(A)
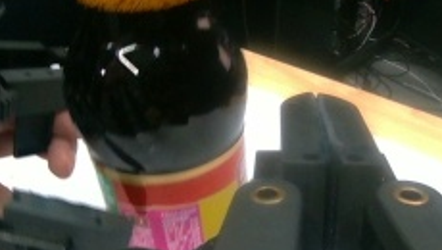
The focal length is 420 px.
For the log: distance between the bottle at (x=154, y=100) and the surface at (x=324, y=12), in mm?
1470 millimeters
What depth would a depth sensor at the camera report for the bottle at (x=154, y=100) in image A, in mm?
129 millimeters
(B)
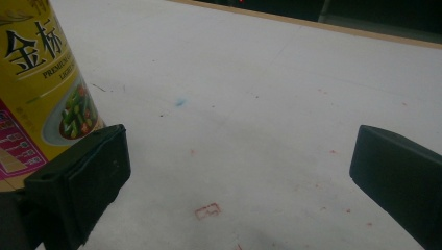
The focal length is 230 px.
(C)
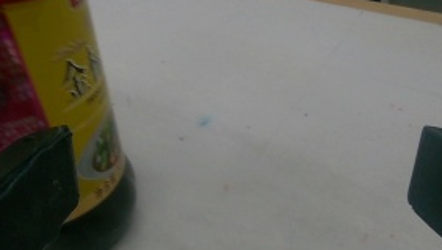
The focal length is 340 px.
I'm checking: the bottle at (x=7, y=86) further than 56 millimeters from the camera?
Yep
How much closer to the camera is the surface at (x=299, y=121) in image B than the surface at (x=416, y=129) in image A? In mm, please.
205 millimeters
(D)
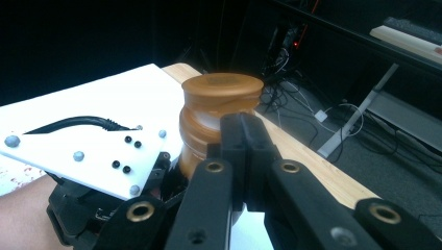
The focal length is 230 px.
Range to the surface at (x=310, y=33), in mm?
1737 millimeters
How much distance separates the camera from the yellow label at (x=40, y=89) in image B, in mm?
82 millimeters
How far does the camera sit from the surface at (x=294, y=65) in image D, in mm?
1928 millimeters
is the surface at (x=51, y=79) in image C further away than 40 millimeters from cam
Yep
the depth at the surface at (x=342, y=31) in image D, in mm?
857 millimeters
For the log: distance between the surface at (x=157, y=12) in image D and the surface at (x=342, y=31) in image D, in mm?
840 millimeters
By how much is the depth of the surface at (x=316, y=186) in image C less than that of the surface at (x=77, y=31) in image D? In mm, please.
678 millimeters
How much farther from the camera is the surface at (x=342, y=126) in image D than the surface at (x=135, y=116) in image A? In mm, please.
1484 millimeters
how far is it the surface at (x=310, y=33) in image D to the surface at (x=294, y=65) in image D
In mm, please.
287 millimeters
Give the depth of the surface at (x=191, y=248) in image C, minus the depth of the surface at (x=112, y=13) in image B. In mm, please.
-233 millimeters
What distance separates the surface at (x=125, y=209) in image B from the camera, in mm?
125 millimeters
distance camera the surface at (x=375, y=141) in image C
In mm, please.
221 millimeters
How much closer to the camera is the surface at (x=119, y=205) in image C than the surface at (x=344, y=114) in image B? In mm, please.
55 millimeters
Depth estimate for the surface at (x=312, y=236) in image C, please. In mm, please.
164 millimeters
